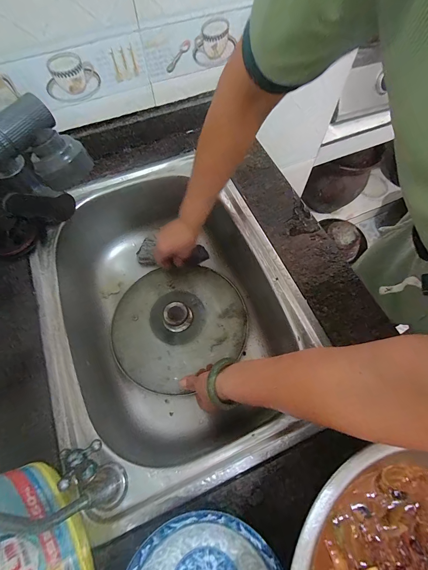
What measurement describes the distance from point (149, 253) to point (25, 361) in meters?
0.29

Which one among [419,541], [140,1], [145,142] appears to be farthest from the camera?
[145,142]

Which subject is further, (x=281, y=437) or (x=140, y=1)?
(x=140, y=1)

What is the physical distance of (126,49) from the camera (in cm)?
40.6

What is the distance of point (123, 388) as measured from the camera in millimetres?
471

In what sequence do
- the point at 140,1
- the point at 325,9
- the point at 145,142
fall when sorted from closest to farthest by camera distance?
the point at 325,9
the point at 140,1
the point at 145,142

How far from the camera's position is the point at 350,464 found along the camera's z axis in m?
0.24

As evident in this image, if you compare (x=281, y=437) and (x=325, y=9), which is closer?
(x=325, y=9)

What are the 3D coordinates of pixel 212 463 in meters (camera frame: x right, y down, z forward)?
(-0.001, 0.207, 0.309)

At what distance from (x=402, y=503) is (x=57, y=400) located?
0.40m

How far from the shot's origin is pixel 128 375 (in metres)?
0.48

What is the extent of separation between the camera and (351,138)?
78.6 cm

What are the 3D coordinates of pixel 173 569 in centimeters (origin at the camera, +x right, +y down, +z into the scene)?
(-4.0, 27.8, 25.9)

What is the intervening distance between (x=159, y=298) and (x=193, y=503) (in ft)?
1.09

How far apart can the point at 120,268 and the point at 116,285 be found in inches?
1.54

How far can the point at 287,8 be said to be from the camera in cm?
20.7

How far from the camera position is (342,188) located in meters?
1.11

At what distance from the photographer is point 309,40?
0.21m

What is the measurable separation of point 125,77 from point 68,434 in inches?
20.95

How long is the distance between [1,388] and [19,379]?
0.062 ft

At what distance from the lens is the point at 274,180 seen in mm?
487

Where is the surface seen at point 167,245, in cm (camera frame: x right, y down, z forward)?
(-8.4, -7.1, 48.0)

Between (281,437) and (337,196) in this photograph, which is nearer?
(281,437)
